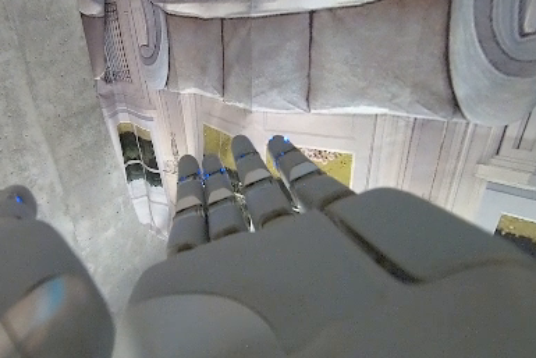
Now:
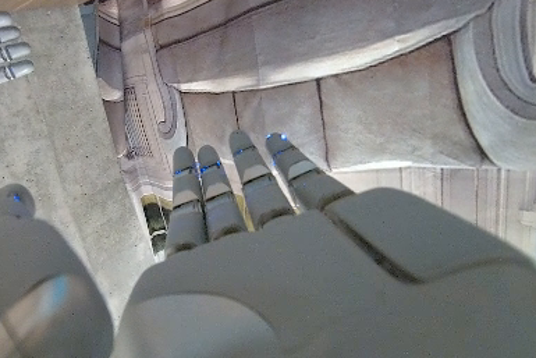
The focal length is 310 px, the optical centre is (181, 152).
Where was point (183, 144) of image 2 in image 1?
[164, 72]
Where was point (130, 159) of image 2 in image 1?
[107, 83]
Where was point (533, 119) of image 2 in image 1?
[511, 75]
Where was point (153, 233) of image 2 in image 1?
[128, 162]
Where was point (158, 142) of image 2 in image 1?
[138, 68]
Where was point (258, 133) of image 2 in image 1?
[243, 67]
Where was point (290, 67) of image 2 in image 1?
out of view
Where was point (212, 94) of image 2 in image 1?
[199, 19]
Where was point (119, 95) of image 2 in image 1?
[98, 10]
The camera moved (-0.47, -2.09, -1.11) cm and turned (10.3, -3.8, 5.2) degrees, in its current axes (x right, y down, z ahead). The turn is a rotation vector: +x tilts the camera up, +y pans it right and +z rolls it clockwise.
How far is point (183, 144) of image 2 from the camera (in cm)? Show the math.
Same point in image 1: (164, 72)
Lens distortion: small, but non-square pixels can throw off triangulation
Depth ≈ 80.9 cm
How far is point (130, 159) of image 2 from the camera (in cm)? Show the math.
Same point in image 1: (107, 83)
Lens distortion: small, but non-square pixels can throw off triangulation
Depth ≈ 92.3 cm
